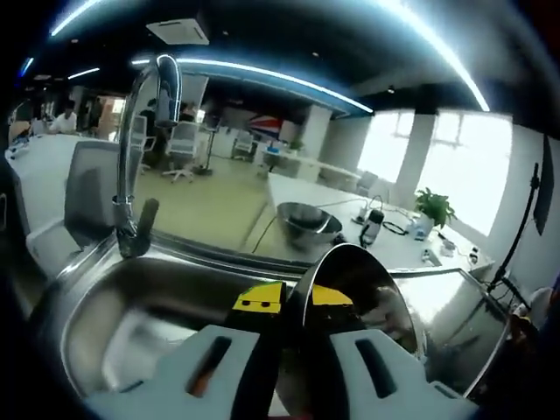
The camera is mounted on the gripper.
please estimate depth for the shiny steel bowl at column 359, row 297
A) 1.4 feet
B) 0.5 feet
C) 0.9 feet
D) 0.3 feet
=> B) 0.5 feet
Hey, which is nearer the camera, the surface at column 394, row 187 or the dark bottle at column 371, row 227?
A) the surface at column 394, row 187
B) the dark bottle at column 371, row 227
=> B) the dark bottle at column 371, row 227
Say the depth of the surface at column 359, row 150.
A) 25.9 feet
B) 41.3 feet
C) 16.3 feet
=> C) 16.3 feet
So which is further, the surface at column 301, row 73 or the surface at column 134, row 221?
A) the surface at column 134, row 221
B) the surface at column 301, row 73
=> B) the surface at column 301, row 73
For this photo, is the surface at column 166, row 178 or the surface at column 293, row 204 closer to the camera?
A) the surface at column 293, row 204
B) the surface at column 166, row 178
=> A) the surface at column 293, row 204
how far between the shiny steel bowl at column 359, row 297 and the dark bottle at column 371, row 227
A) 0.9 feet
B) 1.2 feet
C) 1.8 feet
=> C) 1.8 feet
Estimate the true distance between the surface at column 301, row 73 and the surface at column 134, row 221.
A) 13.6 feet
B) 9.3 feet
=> A) 13.6 feet
